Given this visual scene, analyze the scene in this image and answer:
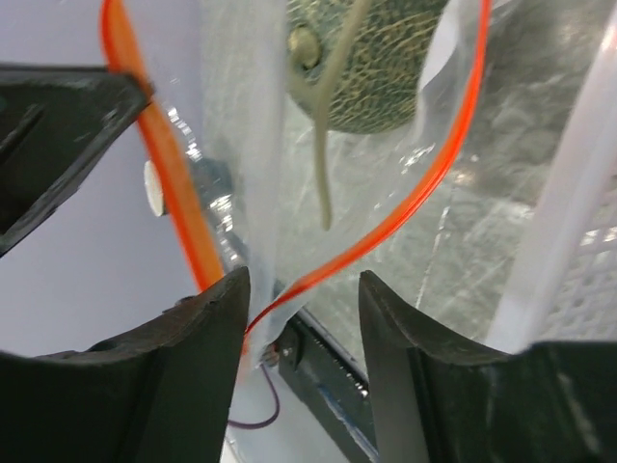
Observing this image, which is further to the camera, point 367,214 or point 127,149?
point 127,149

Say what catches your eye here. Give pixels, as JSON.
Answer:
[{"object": "zipper strip", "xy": [424, 193]}]

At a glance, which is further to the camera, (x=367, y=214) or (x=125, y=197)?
(x=125, y=197)

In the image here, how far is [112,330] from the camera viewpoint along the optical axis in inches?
30.64

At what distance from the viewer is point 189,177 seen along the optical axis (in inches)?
6.00

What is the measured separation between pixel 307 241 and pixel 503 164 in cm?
25.6

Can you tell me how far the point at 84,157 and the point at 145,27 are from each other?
0.548 meters

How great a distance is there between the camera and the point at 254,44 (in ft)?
1.528

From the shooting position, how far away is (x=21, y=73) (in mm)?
133

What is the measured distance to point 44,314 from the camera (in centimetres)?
68.2

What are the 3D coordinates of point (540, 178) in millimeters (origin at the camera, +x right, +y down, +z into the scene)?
(136, -31, 228)

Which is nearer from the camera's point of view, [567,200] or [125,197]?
[567,200]

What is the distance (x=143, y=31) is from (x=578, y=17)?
591 mm

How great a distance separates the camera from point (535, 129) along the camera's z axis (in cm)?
22.5

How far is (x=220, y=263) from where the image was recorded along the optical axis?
0.157 m

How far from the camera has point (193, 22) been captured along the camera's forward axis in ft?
1.990

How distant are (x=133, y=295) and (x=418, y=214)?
670mm

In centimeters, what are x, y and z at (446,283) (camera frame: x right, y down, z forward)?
(10.4, 4.3, 30.1)
